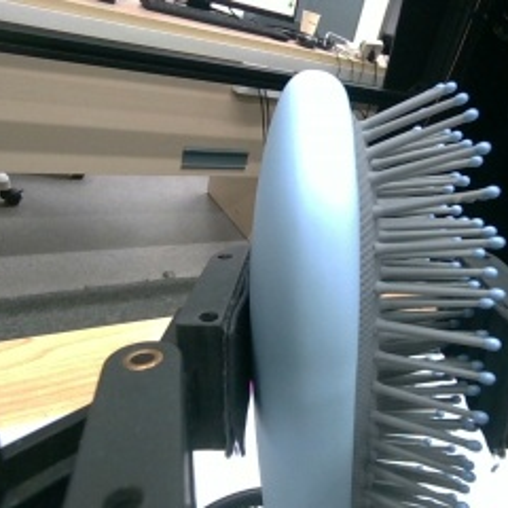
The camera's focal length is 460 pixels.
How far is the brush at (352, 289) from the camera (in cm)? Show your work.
Actual span ≈ 4.4 cm
Endpoints: (250, 289), (498, 289)
Apparent span = 498 - 250 = 248 px
Distance from the camera = focal length × actual span / apparent span = 460 × 4.4 / 248 = 8.2 cm
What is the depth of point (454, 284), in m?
0.085
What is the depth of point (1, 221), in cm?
149.9
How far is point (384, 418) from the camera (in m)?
0.079
